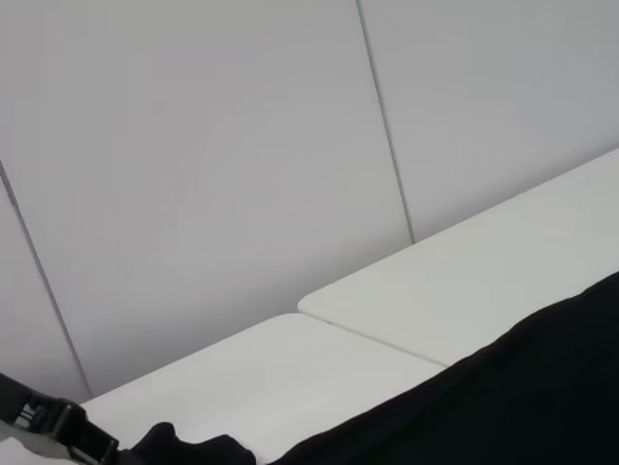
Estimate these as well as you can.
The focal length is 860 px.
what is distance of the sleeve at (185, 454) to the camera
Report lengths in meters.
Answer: That's 0.625 m.
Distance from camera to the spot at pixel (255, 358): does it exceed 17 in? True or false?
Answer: true
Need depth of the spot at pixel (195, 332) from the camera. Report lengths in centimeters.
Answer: It's roughly 89.3 cm from the lens.
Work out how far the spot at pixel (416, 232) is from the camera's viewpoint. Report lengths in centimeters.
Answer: That's 99.2 cm.
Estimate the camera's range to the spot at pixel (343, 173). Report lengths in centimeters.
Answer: Looks like 93.9 cm.
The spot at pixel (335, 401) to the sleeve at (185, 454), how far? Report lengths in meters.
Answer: Approximately 0.118 m.
